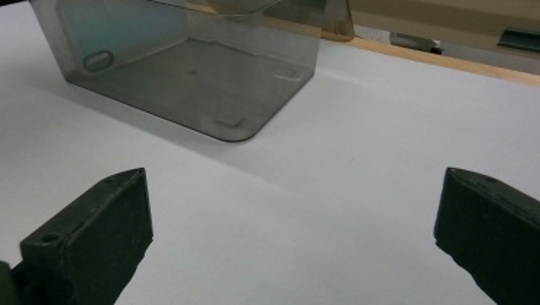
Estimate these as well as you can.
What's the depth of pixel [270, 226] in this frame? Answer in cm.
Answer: about 18.9 centimetres
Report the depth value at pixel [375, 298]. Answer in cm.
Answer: about 15.7 centimetres
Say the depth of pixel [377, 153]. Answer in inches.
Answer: about 9.7 inches
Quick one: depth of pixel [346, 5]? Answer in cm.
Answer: about 36.0 centimetres
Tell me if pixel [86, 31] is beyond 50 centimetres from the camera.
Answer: no
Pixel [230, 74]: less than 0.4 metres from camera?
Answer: yes
